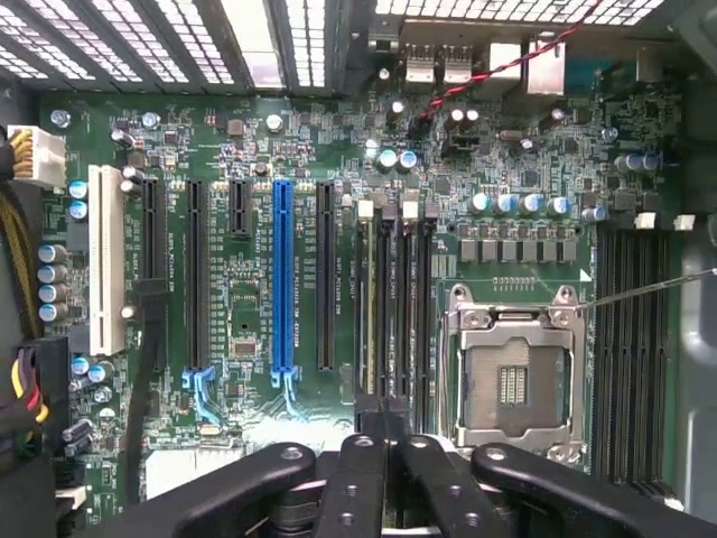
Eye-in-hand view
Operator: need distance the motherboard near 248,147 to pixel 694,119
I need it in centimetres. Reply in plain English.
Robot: Somewhere around 22.7 cm.
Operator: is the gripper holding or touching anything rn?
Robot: I can't tell for sure; the fingertips are over the memory slots and may be touching a module there.
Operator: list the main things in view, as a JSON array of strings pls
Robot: ["green motherboard", "CPU socket with metal frame", "memory slots", "blue expansion slot", "black expansion slots", "white expansion slot", "capacitors", "red cable", "power connector with wires", "vented metal case panel", "black gripper"]
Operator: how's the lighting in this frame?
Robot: Bright overall, with some glare at the top and near the gripper.
